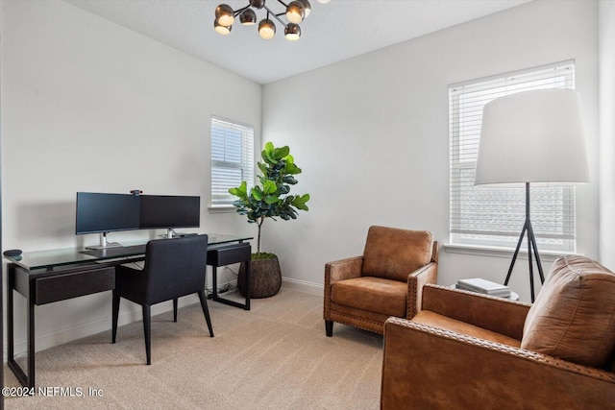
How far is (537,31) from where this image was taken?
2467 mm

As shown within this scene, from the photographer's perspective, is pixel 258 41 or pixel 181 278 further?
pixel 258 41

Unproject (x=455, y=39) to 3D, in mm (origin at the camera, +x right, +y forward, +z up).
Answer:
(1352, 2846, 1515)

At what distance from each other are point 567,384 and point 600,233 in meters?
1.79

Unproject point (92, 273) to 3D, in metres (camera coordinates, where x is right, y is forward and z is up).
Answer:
(-1.41, 2.04, -0.45)

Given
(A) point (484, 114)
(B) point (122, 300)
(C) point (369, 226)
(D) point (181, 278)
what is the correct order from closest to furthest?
(A) point (484, 114) → (D) point (181, 278) → (B) point (122, 300) → (C) point (369, 226)

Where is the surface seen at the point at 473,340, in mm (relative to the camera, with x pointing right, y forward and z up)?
(618, 1158, -505)

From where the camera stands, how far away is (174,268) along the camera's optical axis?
2275mm

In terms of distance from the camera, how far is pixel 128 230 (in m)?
2.79

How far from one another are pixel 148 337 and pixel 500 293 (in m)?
2.31

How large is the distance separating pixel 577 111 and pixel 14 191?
366 cm

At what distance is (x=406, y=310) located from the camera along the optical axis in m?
2.18

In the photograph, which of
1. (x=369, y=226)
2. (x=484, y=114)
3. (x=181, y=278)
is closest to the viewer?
(x=484, y=114)

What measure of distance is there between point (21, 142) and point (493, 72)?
3.75 meters

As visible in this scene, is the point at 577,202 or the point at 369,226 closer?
the point at 577,202

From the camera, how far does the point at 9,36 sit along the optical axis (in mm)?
2191

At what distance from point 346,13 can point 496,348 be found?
265cm

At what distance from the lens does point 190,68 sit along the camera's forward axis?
3.38 metres

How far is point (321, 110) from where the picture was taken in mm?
3732

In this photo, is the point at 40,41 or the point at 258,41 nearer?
the point at 40,41

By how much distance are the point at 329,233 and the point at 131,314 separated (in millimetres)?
2159

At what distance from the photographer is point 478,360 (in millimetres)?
1112

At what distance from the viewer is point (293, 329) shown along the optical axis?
2.71 meters
